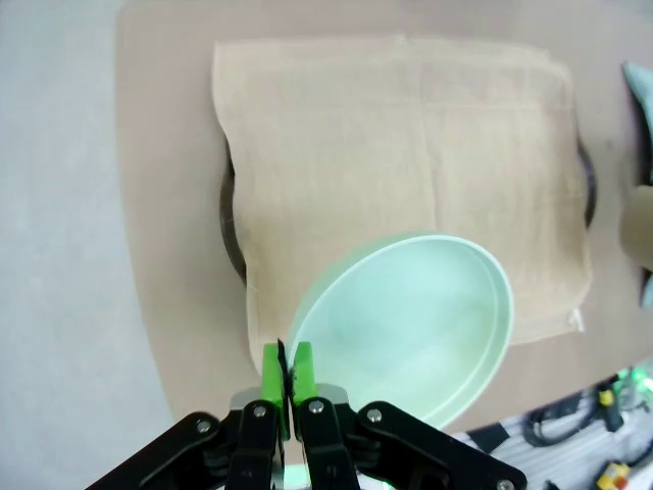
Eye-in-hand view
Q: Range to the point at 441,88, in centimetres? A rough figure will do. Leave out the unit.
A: 35
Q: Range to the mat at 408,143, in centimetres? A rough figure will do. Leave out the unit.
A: 36
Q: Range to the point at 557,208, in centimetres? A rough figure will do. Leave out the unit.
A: 38
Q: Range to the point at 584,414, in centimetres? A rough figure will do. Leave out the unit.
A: 62
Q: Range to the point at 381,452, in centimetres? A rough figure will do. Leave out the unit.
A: 9
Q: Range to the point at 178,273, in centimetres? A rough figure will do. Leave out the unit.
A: 37
